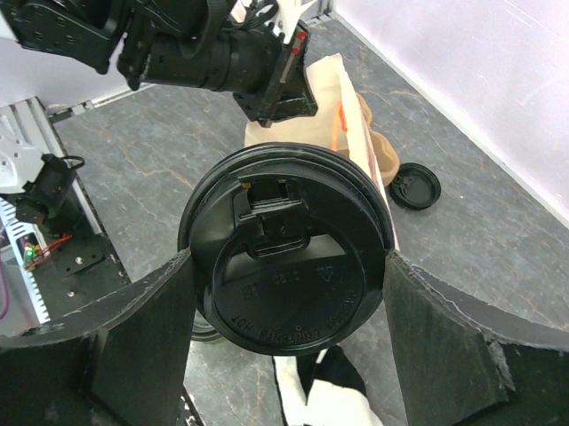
**Question:** Which is nearest the camera out of the black lid @ (289, 257) and the spot at (490, 117)? Tell me briefly.
**Answer:** The black lid @ (289, 257) is closest.

**Question:** Which has the larger distance to the camera, the spot at (140, 381) or the spot at (356, 194)? Tell me briefly.
**Answer:** I think the spot at (356, 194).

**Question:** is the spot at (105, 308) closer than 5 centimeters to the camera
Yes or no?
**Answer:** No

**Question:** Give me the range from the camera to the spot at (300, 321). Roughly is fine. Tell me briefly.
**Answer:** Its depth is about 15 centimeters.

**Question:** If I'm looking through this camera, how far away is the spot at (155, 224)? Roughly is fine. Tell me briefly.
**Answer:** Looks like 66 centimeters.

**Question:** Tell me the distance from the camera to the spot at (460, 192). Roughly is fine. Tell me briefly.
**Answer:** Maybe 72 centimeters.

